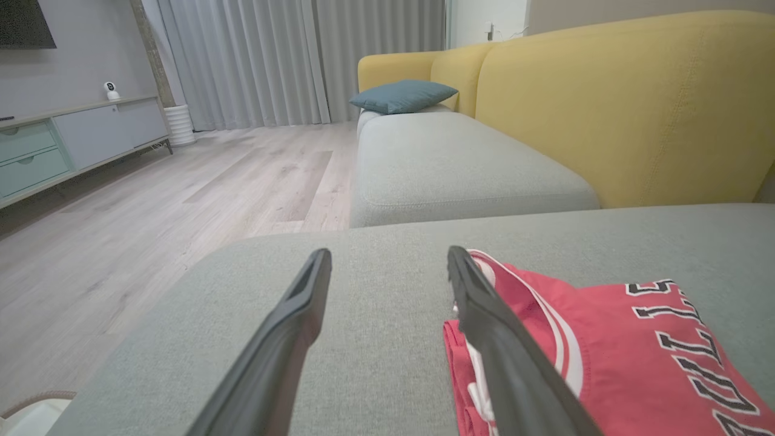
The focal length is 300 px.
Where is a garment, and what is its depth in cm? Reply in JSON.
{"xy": [625, 340], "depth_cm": 19.5}
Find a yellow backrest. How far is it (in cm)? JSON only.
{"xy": [636, 97], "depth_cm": 58.1}
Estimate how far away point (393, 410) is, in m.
0.212
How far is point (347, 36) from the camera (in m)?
3.224
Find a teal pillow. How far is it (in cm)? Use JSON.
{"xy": [407, 95], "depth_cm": 161.4}
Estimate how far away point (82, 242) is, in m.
1.251
